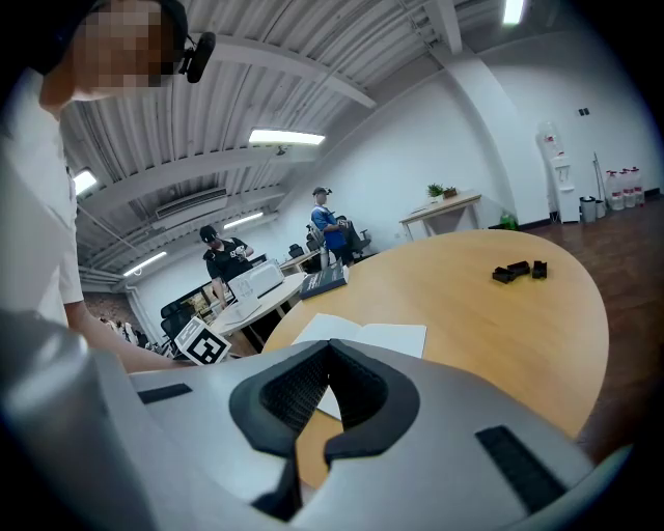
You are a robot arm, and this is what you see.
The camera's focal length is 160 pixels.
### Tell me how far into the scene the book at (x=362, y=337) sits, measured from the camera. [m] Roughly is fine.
Estimated at 0.33 meters.

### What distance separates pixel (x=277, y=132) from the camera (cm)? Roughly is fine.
The depth is 149 centimeters.

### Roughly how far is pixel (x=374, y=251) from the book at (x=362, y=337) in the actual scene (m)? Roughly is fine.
About 3.32 meters.

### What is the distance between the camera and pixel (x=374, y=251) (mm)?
3496 millimeters from the camera.

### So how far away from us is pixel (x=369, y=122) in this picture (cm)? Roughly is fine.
The depth is 220 centimeters.

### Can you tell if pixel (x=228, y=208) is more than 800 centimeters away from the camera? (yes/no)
No.

